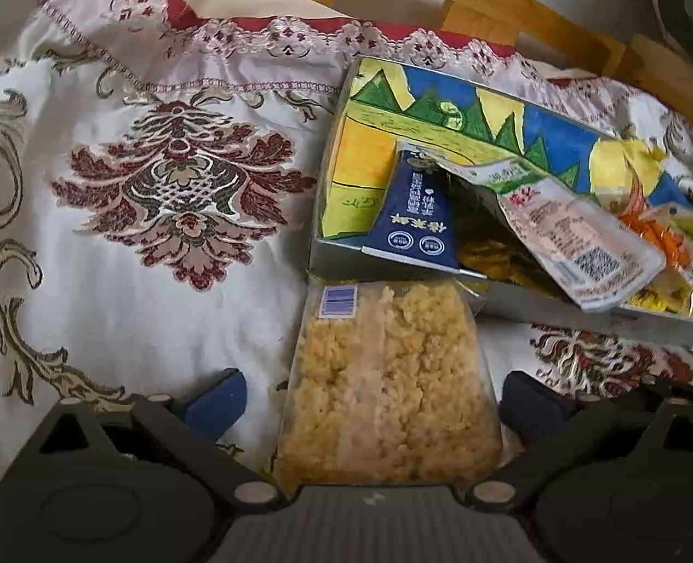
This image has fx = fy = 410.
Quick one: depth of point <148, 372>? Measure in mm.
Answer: approximately 139 millimeters
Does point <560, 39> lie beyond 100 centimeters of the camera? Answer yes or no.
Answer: no
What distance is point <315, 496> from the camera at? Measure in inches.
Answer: approximately 2.4 inches
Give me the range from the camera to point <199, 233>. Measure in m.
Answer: approximately 0.198 meters
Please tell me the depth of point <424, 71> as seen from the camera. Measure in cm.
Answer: approximately 33.9 centimeters
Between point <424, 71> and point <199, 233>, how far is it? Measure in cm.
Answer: approximately 26.6 centimeters
